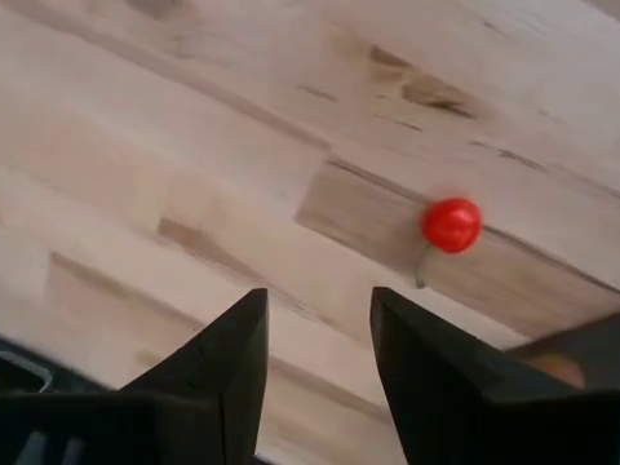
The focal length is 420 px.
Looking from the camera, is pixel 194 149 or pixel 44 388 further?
pixel 44 388

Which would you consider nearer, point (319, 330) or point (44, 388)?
point (319, 330)

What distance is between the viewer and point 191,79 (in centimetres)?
18.0

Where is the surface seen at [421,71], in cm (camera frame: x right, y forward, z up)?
(4.4, 16.7, 6.3)

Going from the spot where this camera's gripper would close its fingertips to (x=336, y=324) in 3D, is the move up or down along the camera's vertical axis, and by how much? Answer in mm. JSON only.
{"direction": "down", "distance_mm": 33}

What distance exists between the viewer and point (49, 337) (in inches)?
10.63

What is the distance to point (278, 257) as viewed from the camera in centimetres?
21.8

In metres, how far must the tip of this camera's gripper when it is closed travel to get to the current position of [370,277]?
0.110

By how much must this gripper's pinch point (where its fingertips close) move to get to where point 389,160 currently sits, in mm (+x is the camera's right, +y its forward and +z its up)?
(30, 77, 50)

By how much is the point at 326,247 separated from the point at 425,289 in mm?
55

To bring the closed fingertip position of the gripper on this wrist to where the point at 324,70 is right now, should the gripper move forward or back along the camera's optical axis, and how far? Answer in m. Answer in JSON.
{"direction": "forward", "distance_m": 0.061}

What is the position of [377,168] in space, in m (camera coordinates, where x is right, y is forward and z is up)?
(0.030, 0.189, 0.028)

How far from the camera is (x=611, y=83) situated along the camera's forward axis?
0.530 ft

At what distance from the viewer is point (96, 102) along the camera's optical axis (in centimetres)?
19.1

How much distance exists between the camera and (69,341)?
26.9 cm

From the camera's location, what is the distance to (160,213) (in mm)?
215

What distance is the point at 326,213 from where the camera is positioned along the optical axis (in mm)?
203

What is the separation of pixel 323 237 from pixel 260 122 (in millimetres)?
63

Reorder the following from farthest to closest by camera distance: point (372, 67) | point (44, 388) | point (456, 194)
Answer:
1. point (44, 388)
2. point (456, 194)
3. point (372, 67)

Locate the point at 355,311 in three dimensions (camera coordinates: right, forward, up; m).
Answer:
(0.024, 0.228, -0.043)

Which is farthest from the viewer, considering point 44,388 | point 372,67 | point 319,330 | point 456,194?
point 44,388

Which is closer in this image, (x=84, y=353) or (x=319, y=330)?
(x=319, y=330)

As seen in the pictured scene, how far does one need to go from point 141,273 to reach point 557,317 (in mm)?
221

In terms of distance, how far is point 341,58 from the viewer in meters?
0.168

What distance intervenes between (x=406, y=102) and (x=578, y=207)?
0.087 m

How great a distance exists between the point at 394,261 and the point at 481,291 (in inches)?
1.76

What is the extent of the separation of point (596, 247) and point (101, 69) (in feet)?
0.776
